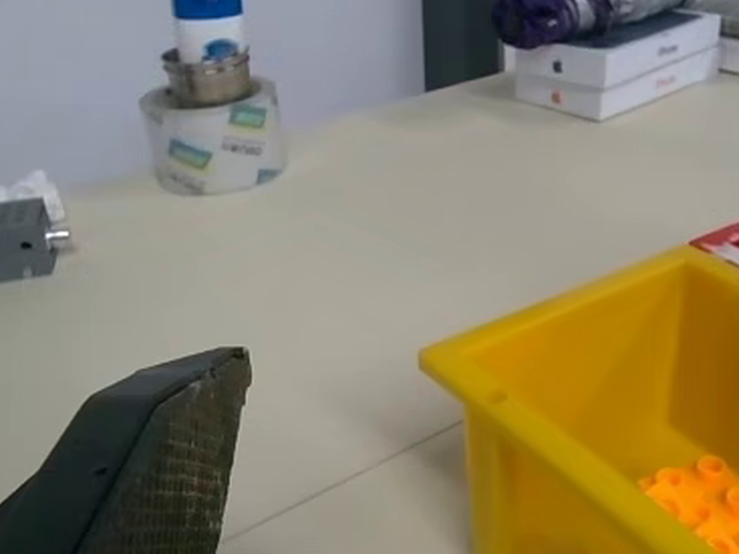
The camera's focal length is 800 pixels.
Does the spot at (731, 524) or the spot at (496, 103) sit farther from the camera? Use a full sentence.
In terms of distance to the camera, between the spot at (731, 524) and the spot at (496, 103) the larger belongs to the spot at (496, 103).
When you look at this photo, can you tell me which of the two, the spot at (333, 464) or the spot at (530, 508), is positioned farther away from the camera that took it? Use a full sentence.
Of the spot at (333, 464) and the spot at (530, 508), the one with the larger depth is the spot at (333, 464).
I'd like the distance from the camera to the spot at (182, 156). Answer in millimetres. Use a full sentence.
From the lens, the spot at (182, 156) is about 556 mm away.
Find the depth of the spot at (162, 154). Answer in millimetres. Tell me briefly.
The depth at the spot at (162, 154) is 565 mm.
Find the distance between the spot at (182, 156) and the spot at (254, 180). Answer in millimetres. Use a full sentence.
Between the spot at (182, 156) and the spot at (254, 180), the distance is 51 mm.
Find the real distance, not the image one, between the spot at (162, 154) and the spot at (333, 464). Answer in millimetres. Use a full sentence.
The spot at (333, 464) lies at a distance from the spot at (162, 154) of about 324 mm.
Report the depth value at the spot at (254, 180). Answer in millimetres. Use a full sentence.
The z-distance from the camera to the spot at (254, 180) is 570 mm.
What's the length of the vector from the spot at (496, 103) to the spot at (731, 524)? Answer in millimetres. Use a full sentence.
A straight line from the spot at (496, 103) to the spot at (731, 524) would be 518 mm long.
